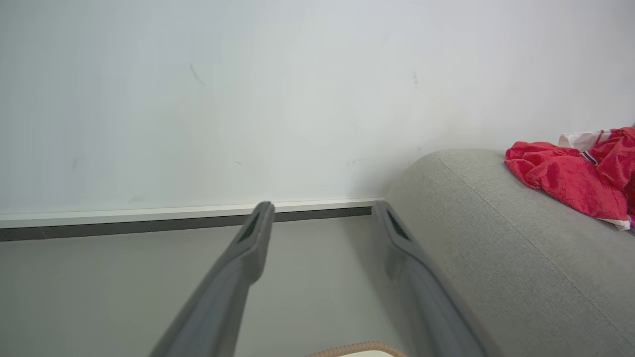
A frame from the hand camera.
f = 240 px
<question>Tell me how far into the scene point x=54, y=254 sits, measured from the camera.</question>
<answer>46.9 cm</answer>
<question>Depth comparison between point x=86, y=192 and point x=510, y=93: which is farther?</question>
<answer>point x=510, y=93</answer>
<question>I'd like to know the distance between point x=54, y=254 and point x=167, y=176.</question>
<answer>27.9 cm</answer>
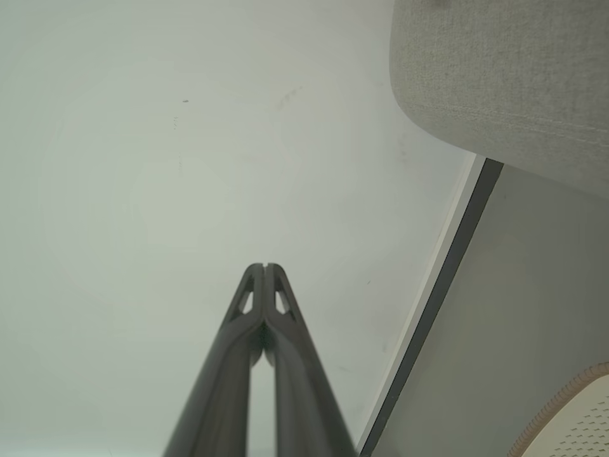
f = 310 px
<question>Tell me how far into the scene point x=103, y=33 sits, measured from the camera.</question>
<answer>45.4 cm</answer>
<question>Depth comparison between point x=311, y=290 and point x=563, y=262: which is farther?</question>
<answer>point x=311, y=290</answer>
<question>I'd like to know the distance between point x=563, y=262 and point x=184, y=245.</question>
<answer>64.6 cm</answer>
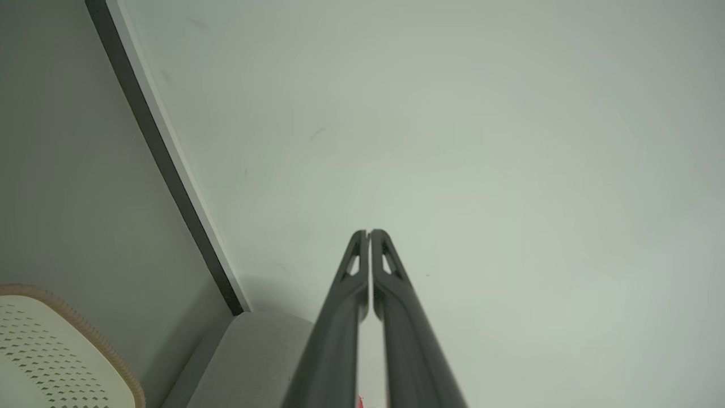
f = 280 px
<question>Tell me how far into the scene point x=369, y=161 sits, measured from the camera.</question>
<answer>59.3 cm</answer>
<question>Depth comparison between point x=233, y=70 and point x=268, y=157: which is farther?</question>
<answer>point x=268, y=157</answer>
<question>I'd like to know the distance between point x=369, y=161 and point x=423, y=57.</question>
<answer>21.8 cm</answer>
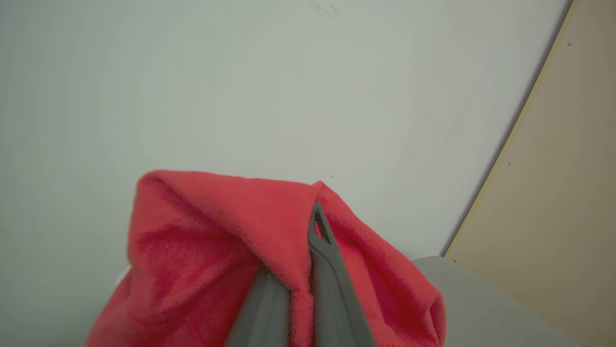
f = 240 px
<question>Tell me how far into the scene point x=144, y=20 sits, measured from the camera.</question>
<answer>28.7 cm</answer>
